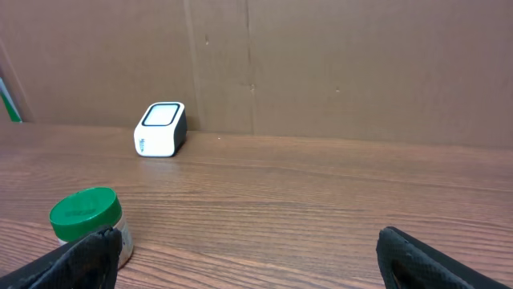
Query: Along the direction of approach, how far does the jar lie ahead of the tips? No need to be exact.
Result: about 15 centimeters
Query: What direction, left or right, puts the gripper in line with the jar?
Result: left
